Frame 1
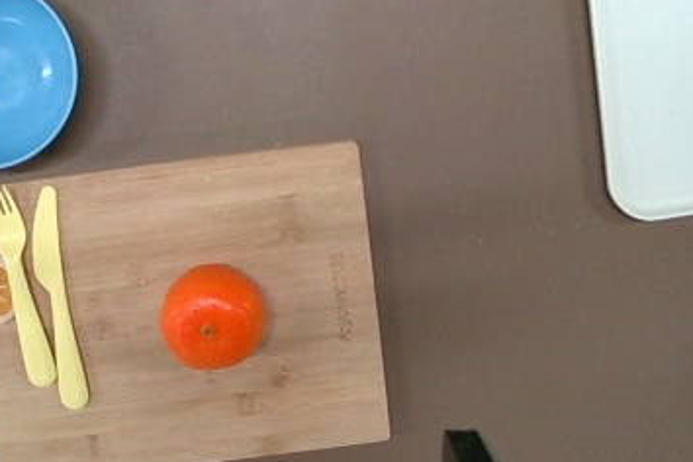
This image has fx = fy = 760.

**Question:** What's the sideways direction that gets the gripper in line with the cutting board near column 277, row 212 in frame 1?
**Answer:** Right

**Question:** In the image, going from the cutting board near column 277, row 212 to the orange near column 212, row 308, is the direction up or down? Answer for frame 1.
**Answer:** Down

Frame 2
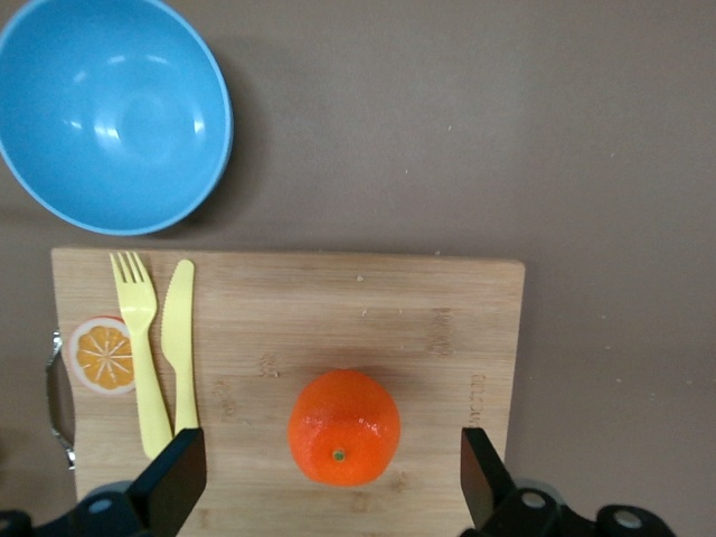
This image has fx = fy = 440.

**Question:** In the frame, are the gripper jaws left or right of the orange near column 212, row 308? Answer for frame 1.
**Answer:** Right

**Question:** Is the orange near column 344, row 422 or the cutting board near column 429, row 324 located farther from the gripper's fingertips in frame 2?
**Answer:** The cutting board

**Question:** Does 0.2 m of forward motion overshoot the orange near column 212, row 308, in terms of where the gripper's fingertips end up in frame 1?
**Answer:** No

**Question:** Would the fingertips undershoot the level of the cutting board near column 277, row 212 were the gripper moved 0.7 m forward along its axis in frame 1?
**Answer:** No

